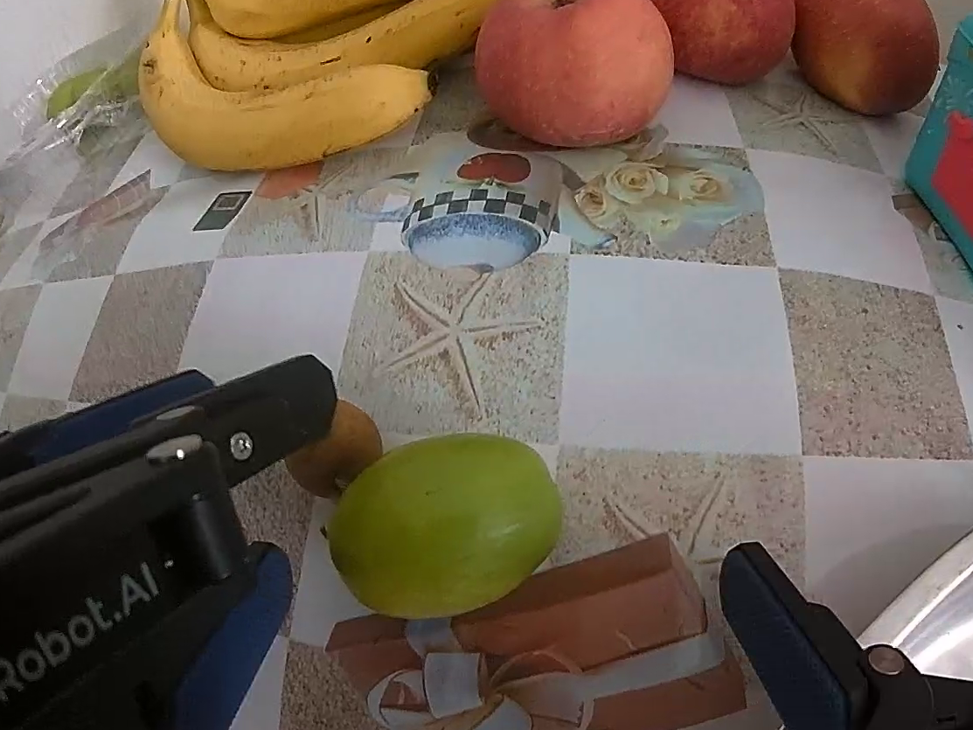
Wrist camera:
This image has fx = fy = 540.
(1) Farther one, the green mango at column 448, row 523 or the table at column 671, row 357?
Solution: table
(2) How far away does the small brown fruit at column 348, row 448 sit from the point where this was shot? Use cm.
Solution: 13
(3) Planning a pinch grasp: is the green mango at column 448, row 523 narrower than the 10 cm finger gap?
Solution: yes
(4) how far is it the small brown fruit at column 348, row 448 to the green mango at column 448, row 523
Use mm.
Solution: 44
